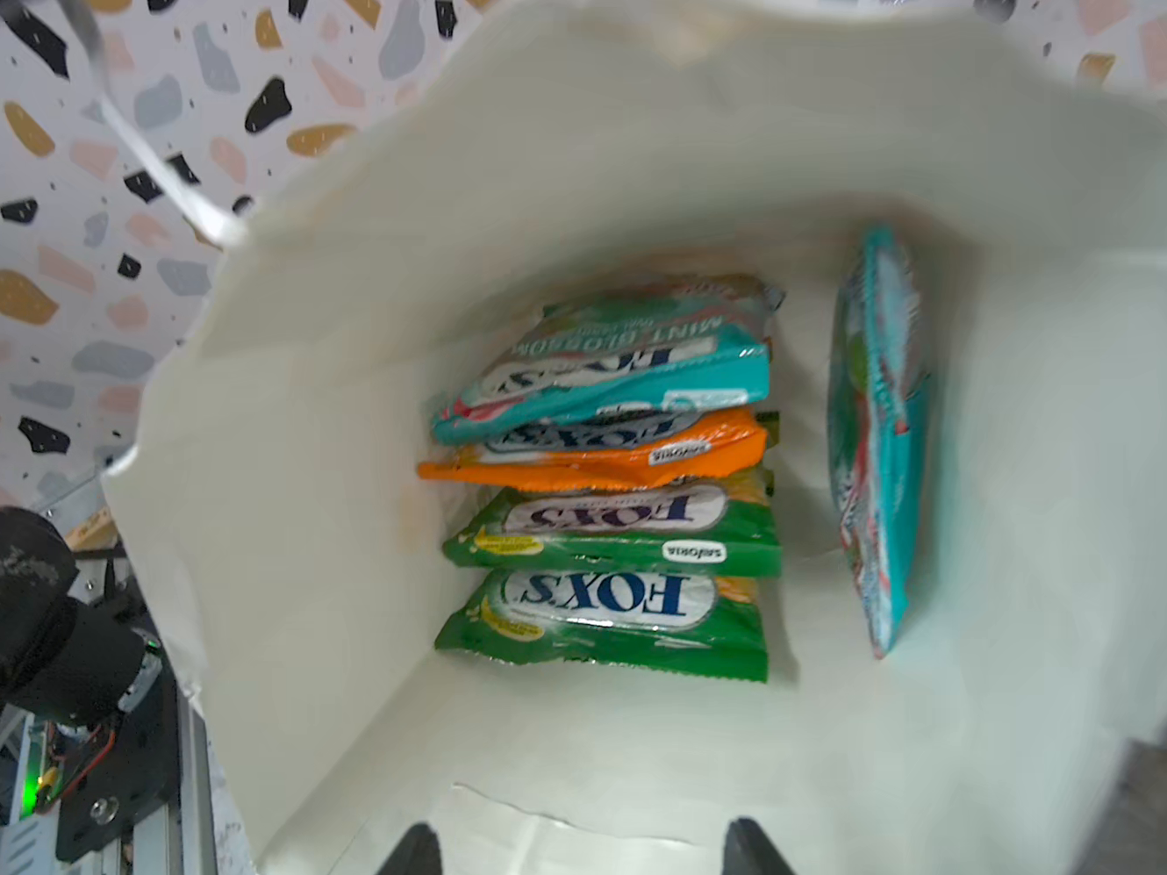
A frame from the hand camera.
> Scanning the photo from top to bottom, do you reach the orange pouch located at (633,451) after the green pouch located at (650,620)?
no
> Suppose the gripper picks items starting from the bottom of the frame and working up. Which of the orange pouch located at (633,451) or the green pouch located at (650,620) does it pick first?
the green pouch
